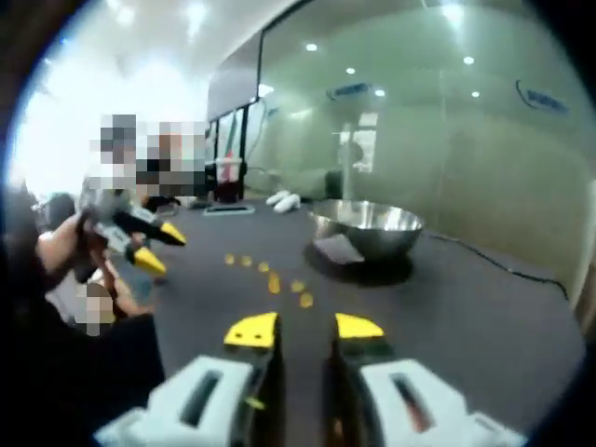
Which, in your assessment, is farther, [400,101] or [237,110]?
[237,110]

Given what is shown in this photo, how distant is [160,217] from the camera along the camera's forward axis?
0.494 m

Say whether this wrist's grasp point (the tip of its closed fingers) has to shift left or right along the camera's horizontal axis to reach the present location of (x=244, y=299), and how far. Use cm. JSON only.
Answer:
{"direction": "left", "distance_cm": 8.5}

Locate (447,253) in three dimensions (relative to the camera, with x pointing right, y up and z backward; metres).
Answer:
(0.327, -0.064, -0.366)

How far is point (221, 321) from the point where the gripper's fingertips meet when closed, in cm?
11.8

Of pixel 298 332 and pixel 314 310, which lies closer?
pixel 298 332

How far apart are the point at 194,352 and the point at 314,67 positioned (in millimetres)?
1176

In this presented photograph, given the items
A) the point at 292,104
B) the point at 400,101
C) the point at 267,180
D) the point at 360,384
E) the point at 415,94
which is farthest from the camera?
the point at 267,180

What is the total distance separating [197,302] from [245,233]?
0.250 m

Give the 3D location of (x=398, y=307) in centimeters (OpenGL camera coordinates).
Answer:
(11.6, -10.3, -21.2)

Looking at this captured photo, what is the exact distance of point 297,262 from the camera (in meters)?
0.323

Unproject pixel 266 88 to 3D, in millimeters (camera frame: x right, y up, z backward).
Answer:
(-284, 991, -1146)

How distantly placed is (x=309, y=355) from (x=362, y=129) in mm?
774

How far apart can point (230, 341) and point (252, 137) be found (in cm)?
156.5

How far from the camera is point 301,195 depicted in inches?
41.57

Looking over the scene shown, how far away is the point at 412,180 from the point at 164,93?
292.7 cm

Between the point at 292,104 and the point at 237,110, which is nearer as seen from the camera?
the point at 237,110

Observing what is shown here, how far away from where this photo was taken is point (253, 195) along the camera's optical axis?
1430mm

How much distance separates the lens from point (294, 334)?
170 millimetres

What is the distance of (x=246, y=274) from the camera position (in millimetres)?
270

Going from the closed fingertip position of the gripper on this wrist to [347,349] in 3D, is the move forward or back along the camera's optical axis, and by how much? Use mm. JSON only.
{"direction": "back", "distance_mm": 59}

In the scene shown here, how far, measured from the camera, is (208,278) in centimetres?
24.5

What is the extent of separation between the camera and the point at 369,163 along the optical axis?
2.333 ft

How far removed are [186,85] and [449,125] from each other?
2.821 m

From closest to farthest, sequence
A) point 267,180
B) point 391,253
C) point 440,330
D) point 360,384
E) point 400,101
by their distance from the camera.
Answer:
point 360,384 → point 440,330 → point 391,253 → point 400,101 → point 267,180

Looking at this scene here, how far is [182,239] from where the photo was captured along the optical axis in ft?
0.866

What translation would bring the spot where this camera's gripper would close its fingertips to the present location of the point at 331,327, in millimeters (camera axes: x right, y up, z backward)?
(15, -50, -56)
